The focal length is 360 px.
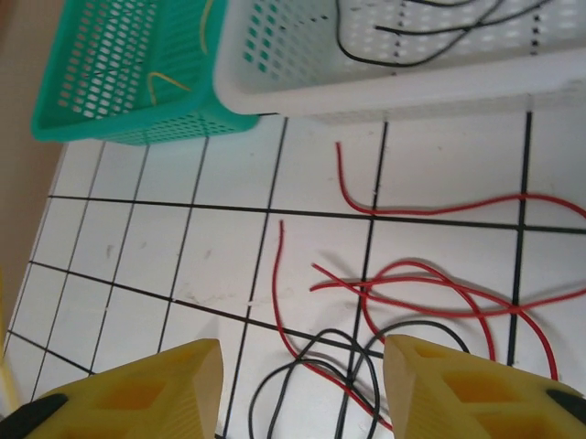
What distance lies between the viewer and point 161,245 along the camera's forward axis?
15.55 inches

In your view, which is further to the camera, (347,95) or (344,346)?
(344,346)

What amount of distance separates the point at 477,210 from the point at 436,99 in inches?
4.13

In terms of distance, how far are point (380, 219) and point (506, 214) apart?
0.09 metres

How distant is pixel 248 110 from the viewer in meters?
0.23

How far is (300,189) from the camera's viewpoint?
32.2 cm

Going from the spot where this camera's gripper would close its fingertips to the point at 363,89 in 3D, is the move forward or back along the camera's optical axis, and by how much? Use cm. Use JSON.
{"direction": "forward", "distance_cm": 9.9}

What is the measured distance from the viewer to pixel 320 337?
281mm

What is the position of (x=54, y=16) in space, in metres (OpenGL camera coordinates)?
(-0.392, 0.342, -0.590)

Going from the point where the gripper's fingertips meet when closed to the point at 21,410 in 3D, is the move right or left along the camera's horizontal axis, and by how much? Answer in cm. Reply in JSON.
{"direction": "left", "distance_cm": 4.9}

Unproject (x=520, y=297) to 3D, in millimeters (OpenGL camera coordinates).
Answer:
(142, -46, -223)

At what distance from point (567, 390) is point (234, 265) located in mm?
294

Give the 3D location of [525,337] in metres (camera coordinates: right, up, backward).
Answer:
(0.141, -0.069, -0.218)

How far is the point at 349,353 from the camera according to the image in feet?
0.88

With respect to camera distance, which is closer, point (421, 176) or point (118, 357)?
point (421, 176)

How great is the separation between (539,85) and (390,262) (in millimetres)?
149

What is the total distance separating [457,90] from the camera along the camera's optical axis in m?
0.17

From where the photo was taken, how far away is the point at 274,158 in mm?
345

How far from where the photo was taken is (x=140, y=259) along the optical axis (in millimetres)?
407

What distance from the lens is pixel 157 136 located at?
0.39 m

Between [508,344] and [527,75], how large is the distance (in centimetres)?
15.7

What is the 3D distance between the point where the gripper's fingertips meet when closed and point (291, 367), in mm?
207

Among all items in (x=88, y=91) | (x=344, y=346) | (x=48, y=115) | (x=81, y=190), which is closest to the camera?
(x=344, y=346)

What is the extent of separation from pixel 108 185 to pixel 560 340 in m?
0.49

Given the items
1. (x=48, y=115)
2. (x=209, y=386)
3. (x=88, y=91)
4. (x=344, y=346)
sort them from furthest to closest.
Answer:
1. (x=88, y=91)
2. (x=48, y=115)
3. (x=344, y=346)
4. (x=209, y=386)

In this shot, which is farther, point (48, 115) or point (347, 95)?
point (48, 115)

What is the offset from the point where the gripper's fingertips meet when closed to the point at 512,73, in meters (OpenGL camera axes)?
(0.094, 0.100, -0.064)
